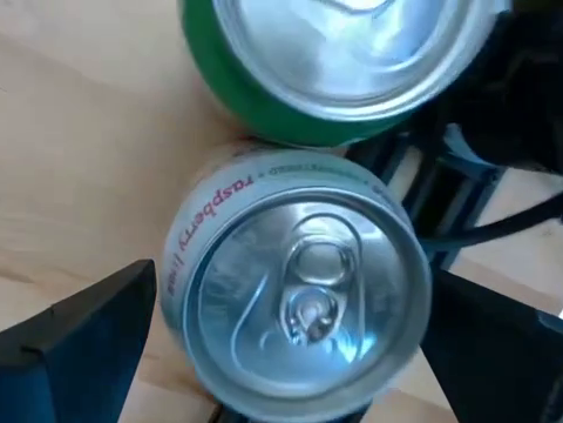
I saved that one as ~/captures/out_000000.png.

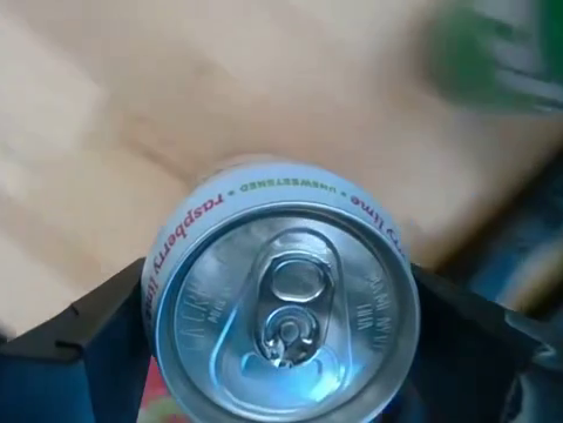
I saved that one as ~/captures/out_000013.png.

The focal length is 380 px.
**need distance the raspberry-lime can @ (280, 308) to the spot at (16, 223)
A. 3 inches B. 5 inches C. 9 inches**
C

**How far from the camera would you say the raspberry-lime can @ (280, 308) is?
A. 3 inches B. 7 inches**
A

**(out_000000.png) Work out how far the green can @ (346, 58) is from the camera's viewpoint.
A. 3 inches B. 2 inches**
A

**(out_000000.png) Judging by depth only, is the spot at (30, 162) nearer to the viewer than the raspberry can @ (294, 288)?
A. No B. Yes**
A

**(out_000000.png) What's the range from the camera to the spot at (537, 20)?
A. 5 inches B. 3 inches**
A

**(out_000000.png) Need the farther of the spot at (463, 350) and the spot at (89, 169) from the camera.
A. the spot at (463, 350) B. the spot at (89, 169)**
B

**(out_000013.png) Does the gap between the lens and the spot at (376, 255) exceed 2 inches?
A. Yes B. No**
A

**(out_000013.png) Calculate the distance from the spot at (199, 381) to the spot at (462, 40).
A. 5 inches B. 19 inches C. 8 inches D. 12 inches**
C

